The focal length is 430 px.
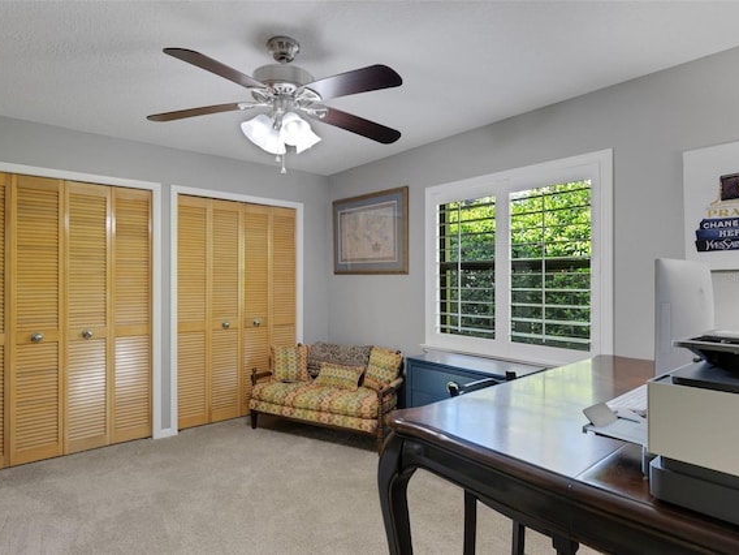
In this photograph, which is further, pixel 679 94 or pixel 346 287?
pixel 346 287

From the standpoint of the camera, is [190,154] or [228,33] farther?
[190,154]

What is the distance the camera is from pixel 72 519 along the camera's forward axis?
2.38 m

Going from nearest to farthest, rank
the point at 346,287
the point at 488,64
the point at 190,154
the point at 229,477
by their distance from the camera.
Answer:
the point at 488,64 < the point at 229,477 < the point at 190,154 < the point at 346,287

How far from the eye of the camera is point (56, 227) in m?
3.22

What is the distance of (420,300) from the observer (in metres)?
3.83

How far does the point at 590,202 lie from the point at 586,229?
0.17 metres

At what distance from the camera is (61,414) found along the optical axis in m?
3.23

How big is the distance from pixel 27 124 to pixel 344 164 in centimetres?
258

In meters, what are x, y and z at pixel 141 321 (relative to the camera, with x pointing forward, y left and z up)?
(3.62, 1.95, -0.37)

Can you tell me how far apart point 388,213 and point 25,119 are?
9.59ft

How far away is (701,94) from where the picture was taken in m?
2.30

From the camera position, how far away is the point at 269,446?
3.45m

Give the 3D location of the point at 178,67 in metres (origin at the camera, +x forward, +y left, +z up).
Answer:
(2.30, 1.03, 1.14)

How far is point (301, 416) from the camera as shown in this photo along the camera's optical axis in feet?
11.7

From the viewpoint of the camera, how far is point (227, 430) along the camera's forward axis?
380 centimetres

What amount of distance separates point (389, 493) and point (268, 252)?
3569 mm

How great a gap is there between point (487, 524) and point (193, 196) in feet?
11.3

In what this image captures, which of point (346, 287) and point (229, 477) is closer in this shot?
point (229, 477)

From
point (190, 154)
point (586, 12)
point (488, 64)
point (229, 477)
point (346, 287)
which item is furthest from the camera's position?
point (346, 287)

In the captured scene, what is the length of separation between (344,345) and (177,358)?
1.54m

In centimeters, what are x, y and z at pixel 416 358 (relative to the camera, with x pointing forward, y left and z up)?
(339, -37, -64)

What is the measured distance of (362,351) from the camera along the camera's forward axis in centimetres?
407
